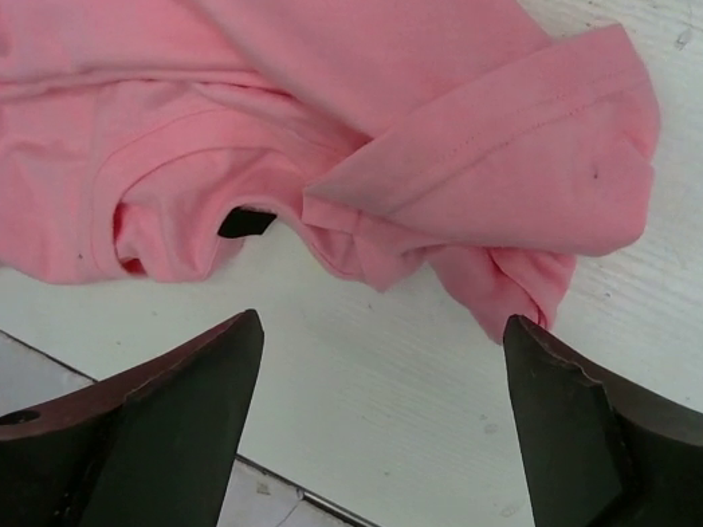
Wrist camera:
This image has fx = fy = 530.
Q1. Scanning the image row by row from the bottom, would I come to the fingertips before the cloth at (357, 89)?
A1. Yes.

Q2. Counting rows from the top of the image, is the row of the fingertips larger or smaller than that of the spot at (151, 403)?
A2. The row number is smaller for the fingertips.

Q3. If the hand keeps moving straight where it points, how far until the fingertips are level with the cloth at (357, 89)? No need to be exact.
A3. That'd be 0.07 m.

